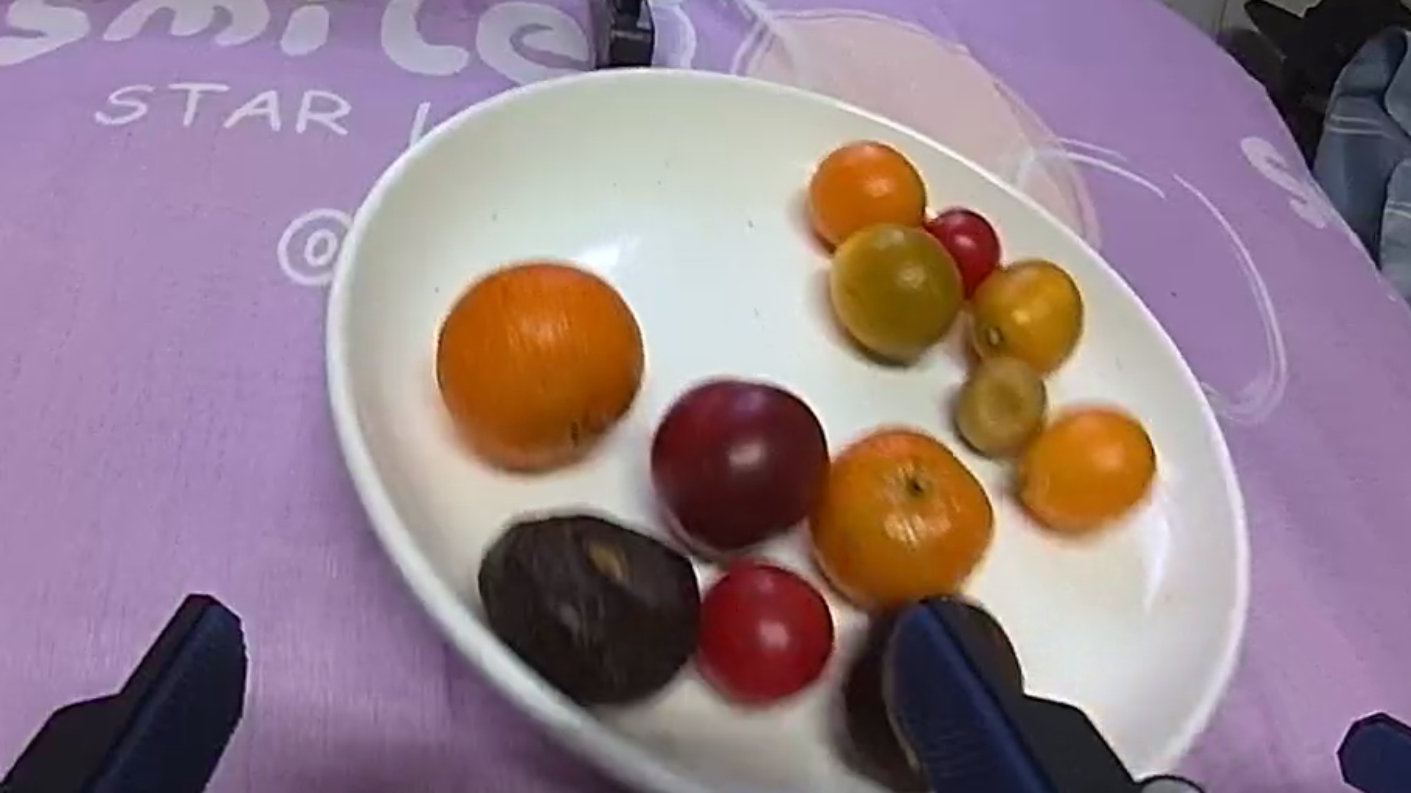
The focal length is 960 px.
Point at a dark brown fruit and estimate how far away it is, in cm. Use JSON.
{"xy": [593, 602], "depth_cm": 16.5}
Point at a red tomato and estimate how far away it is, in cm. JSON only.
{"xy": [766, 624], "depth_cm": 17.9}
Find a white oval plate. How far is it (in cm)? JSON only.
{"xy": [644, 176], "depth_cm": 29.8}
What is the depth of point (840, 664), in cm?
20.2
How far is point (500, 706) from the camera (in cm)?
19.4
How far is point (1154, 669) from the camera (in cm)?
19.9
